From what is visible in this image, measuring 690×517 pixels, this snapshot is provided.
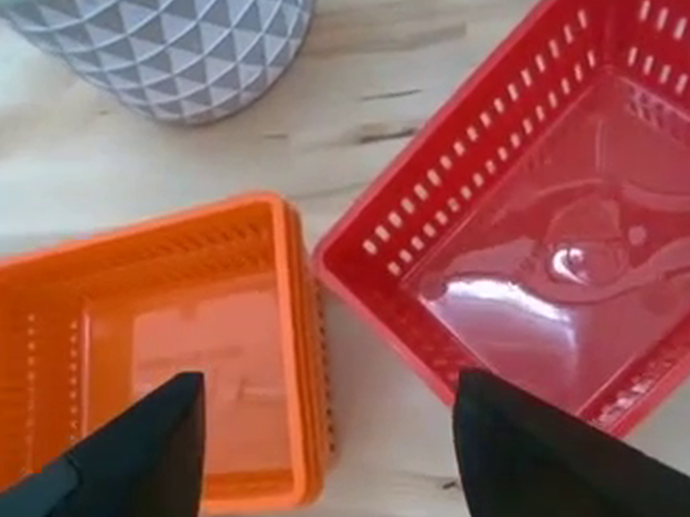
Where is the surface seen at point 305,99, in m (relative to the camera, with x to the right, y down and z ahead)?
(-0.022, -0.083, 0.354)

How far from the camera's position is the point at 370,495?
0.29 m

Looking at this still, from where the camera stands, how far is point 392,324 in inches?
10.25

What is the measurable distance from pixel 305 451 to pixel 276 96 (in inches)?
7.94

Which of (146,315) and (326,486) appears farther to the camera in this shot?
(146,315)

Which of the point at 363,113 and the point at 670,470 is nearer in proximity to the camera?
the point at 670,470

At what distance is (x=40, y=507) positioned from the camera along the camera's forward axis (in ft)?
0.19

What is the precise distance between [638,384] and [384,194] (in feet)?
0.36

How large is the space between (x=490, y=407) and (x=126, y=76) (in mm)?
267

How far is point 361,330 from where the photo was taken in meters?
0.31

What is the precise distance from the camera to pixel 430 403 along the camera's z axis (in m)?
0.29

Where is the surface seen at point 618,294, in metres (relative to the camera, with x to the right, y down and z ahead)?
(0.105, 0.015, 0.276)

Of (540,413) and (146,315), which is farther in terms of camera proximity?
(146,315)

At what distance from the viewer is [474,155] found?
0.915 feet

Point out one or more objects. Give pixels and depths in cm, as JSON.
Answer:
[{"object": "orange basket", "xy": [146, 357], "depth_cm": 33.7}]

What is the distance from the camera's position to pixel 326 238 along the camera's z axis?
0.26 metres

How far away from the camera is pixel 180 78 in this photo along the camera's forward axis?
12.43 inches

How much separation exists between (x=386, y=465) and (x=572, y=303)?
0.333 ft
